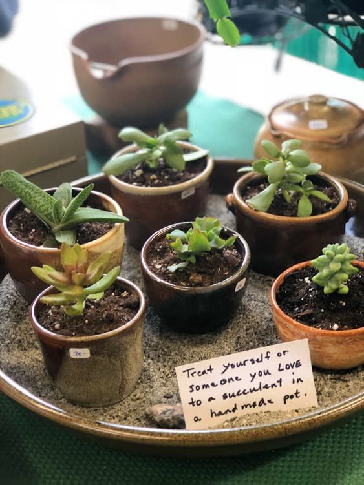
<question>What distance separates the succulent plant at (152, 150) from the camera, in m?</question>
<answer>0.804 metres.</answer>
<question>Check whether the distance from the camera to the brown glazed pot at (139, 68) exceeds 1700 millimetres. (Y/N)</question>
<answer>N.</answer>
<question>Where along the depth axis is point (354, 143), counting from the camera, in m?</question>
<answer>0.864 metres.</answer>
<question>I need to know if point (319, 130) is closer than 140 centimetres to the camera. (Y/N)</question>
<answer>Y.</answer>
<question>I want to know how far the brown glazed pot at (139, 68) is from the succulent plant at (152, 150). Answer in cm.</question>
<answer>16.6 centimetres.</answer>
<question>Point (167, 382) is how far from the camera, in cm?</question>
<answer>67.7 centimetres.</answer>
